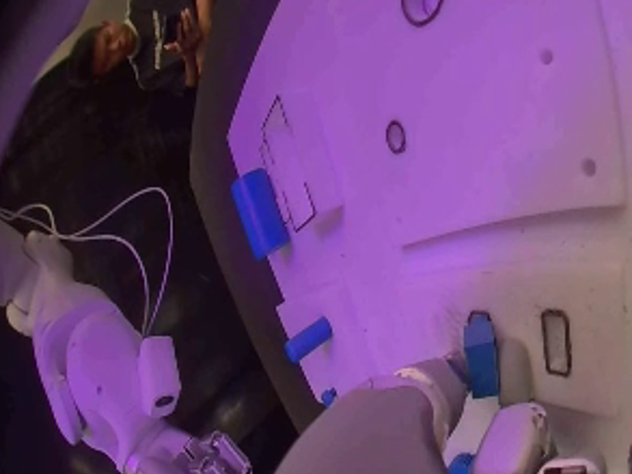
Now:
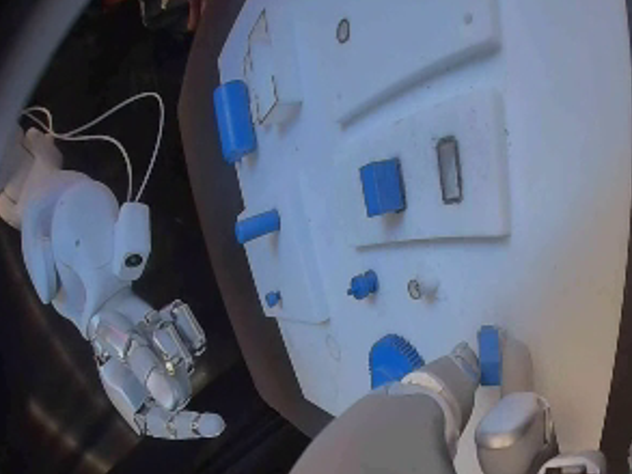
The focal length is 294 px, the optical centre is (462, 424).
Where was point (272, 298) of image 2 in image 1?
[328, 395]
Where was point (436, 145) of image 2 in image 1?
[541, 314]
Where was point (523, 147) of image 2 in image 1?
out of view
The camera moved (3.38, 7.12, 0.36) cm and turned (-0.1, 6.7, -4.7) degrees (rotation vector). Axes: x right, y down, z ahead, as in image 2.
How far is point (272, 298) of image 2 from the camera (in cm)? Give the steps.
Same point in image 1: (328, 395)
Lens distortion: too large to triangulate
Depth by eye ≈ 26.1 cm
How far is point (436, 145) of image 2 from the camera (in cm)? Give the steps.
Same point in image 1: (541, 314)
Lens distortion: too large to triangulate
Depth by eye ≈ 11.4 cm
